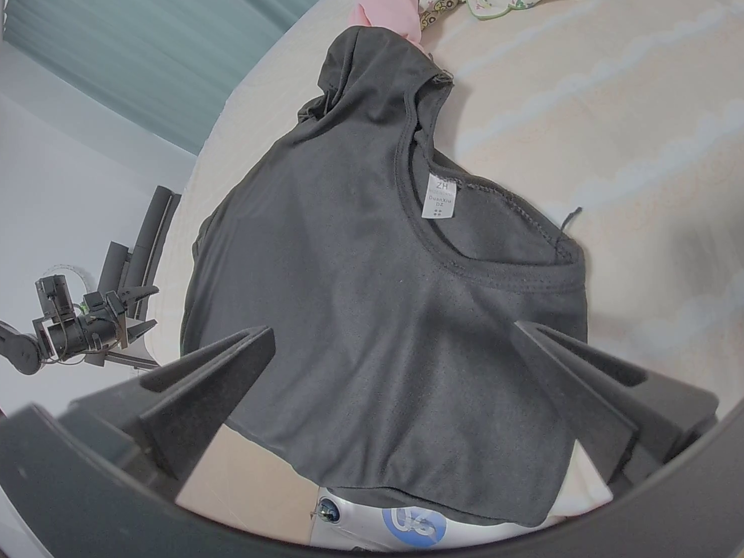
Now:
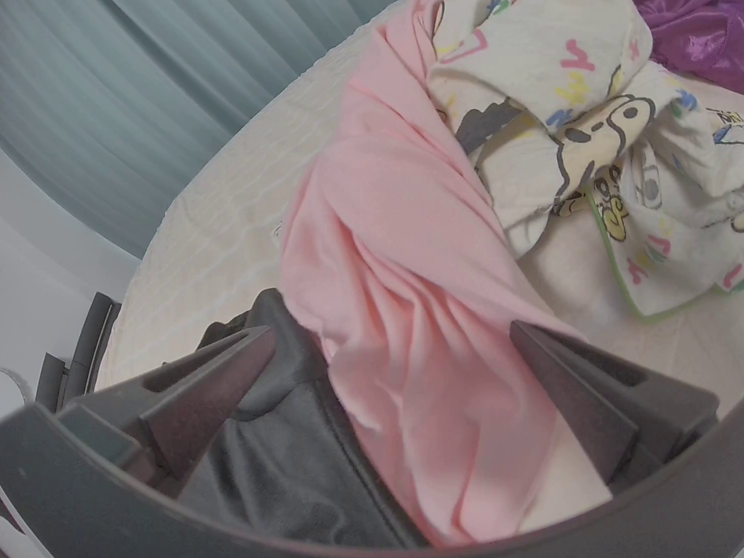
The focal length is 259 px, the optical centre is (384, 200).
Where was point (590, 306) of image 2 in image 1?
[462, 23]
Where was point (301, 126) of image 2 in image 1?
[352, 4]
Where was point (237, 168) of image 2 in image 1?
[300, 42]
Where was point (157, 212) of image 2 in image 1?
[213, 110]
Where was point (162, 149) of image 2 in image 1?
[219, 51]
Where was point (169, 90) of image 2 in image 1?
out of view
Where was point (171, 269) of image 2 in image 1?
[248, 114]
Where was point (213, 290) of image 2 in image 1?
[293, 94]
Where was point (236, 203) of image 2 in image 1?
[305, 55]
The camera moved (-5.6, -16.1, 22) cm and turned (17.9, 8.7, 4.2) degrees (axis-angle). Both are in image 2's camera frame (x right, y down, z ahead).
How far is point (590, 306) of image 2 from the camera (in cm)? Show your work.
Match in image 1: (462, 23)
Lens distortion: too large to triangulate
Estimated depth ≈ 8.9 cm
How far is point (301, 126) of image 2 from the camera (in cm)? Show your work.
Match in image 1: (352, 4)
Lens distortion: too large to triangulate
Estimated depth ≈ 44.4 cm
